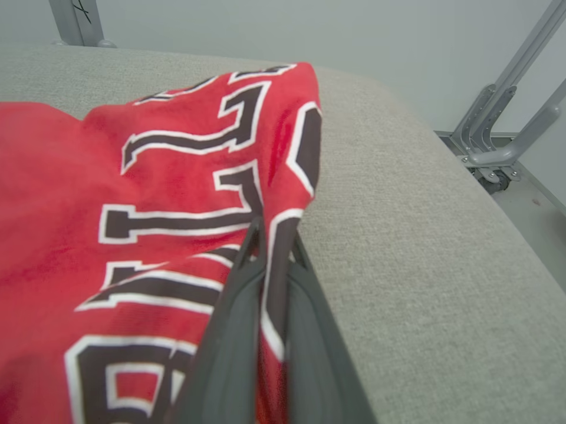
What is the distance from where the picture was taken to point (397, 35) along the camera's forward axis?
64.6 cm

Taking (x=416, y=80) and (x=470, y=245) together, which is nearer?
(x=470, y=245)

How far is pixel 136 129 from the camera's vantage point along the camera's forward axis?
15.8cm

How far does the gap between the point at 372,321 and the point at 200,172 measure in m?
0.111

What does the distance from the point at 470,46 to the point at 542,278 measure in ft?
2.351

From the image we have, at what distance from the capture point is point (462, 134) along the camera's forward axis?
829 millimetres

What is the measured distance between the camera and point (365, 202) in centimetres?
18.8

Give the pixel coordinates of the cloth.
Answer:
(76,194)

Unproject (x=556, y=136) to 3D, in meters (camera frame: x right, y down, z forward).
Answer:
(0.677, -0.186, 0.713)

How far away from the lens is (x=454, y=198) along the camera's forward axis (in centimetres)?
21.7

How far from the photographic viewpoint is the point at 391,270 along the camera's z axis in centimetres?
15.6

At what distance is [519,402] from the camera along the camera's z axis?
120mm

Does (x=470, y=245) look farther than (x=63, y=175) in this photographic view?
Yes

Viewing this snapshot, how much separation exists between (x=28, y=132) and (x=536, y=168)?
101.0 centimetres

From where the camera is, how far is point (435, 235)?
0.599 feet

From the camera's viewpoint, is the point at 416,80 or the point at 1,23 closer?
the point at 1,23

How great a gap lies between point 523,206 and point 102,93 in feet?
3.168

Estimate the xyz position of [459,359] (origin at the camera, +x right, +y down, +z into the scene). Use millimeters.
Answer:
(83, 69, 130)
